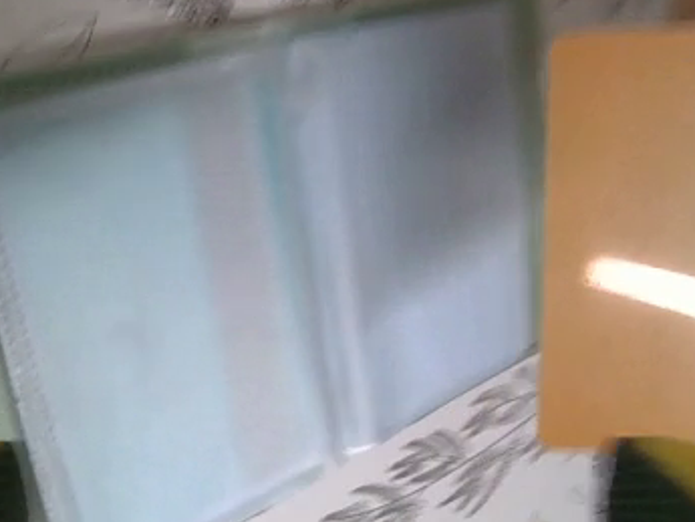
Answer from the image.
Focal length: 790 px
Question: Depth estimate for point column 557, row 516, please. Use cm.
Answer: 26.4 cm

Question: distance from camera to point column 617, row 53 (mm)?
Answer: 134 mm

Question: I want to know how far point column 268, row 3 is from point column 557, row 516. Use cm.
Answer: 19.2 cm

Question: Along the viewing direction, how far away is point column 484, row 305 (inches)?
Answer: 8.3 in

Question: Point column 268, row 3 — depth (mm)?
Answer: 156 mm

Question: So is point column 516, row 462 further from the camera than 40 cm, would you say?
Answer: No

